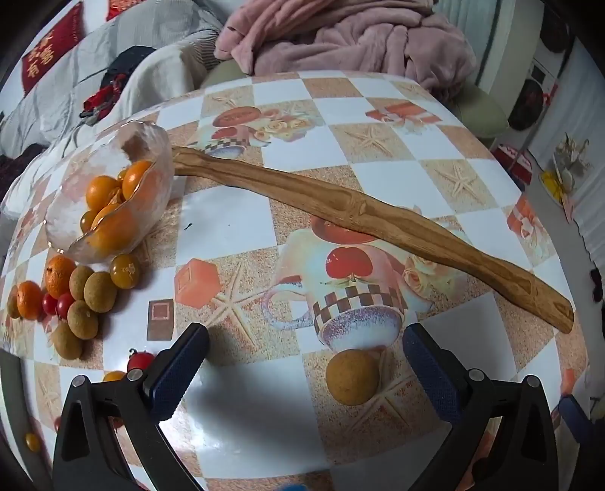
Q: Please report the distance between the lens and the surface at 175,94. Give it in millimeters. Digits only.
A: 436
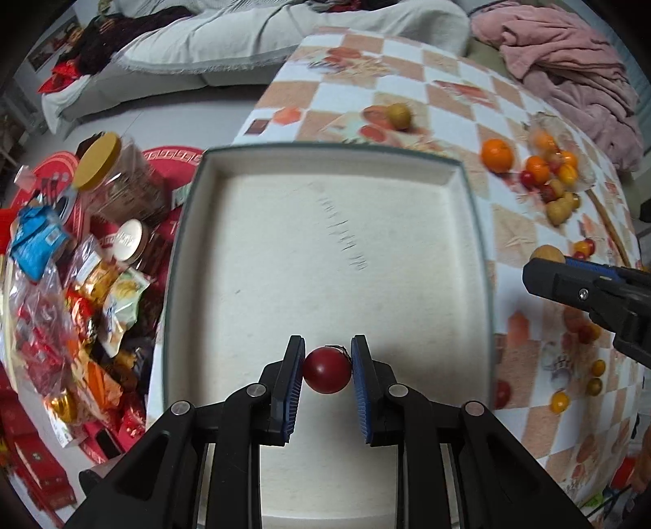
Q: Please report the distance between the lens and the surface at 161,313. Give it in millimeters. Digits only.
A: 316
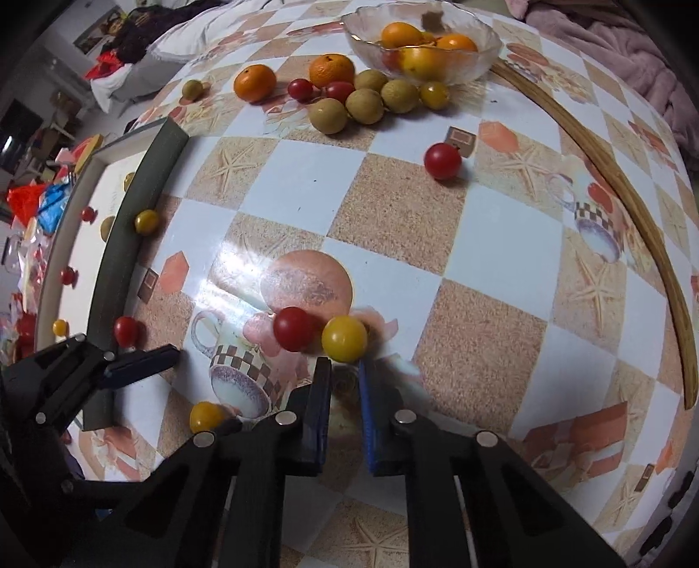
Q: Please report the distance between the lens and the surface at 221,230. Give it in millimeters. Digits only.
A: 162
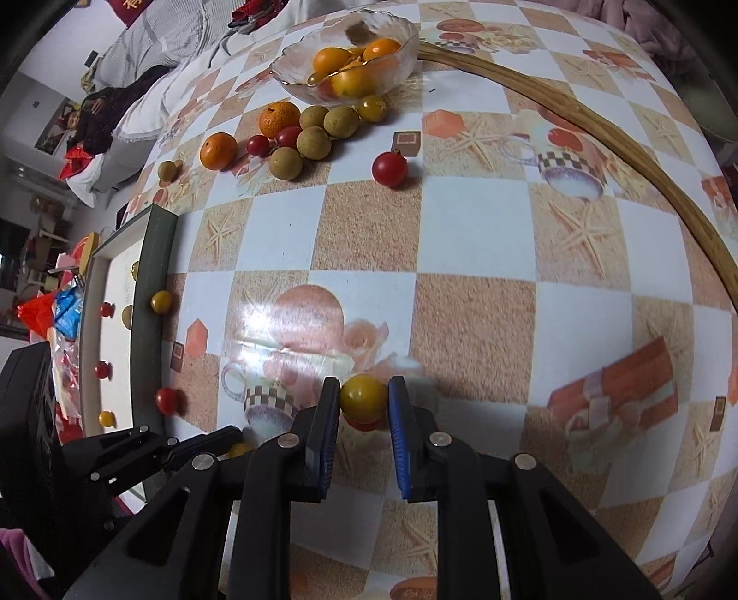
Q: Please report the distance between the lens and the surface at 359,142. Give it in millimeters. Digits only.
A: 179
